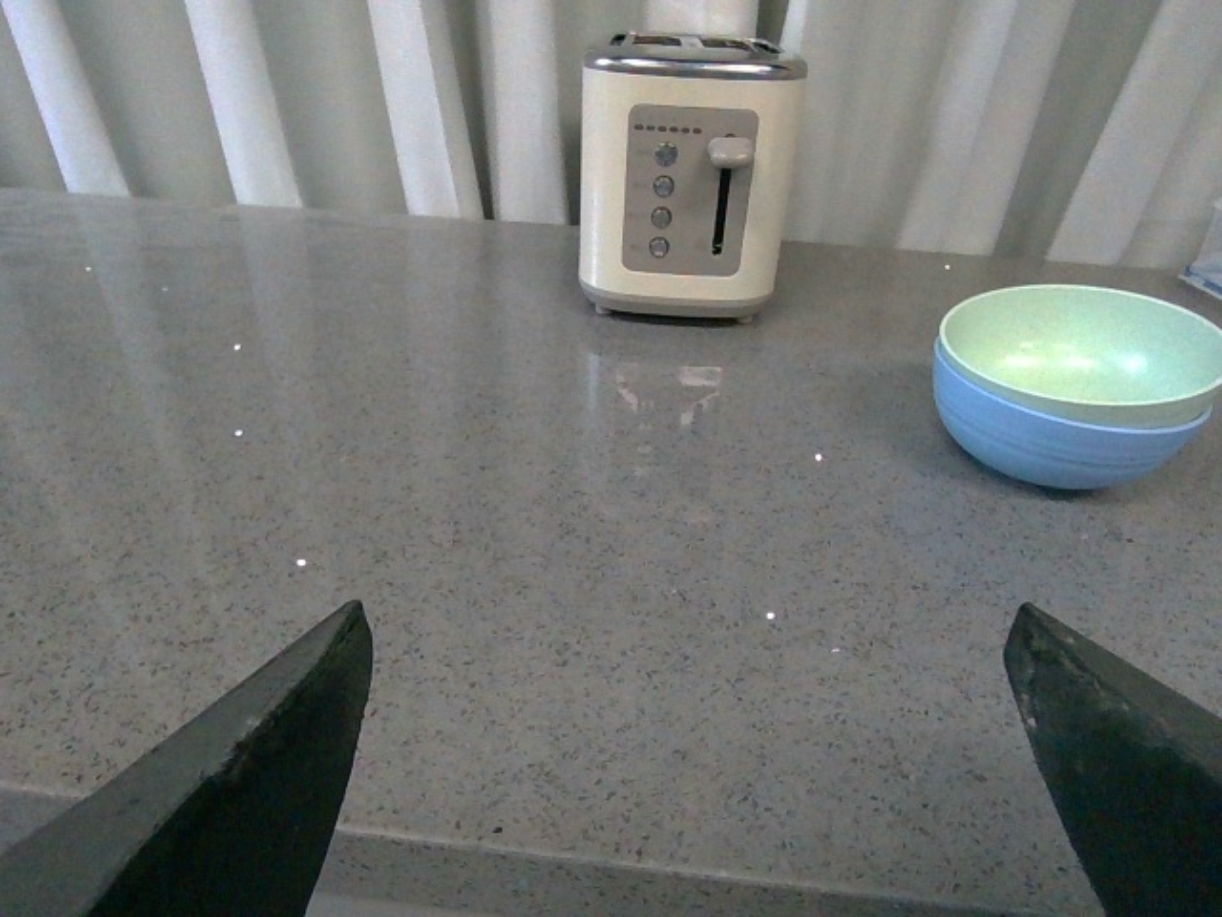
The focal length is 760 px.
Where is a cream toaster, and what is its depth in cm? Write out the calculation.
Location: (686, 176)
Edges: (581, 169), (790, 181)
Apparent size = √((790 − 581)² + (181 − 169)²) = 209 px
True size ≈ 14.8 cm
Depth = focal length × true size / apparent size = 760 × 14.8 / 209 = 53.8 cm
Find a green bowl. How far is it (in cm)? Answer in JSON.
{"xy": [1083, 352], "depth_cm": 45.4}
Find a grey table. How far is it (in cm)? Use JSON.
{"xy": [480, 537], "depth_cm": 36.4}
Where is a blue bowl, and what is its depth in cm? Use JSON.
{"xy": [1041, 440], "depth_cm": 37.2}
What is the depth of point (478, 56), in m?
0.767
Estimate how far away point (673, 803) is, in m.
0.248
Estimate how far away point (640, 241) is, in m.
0.550
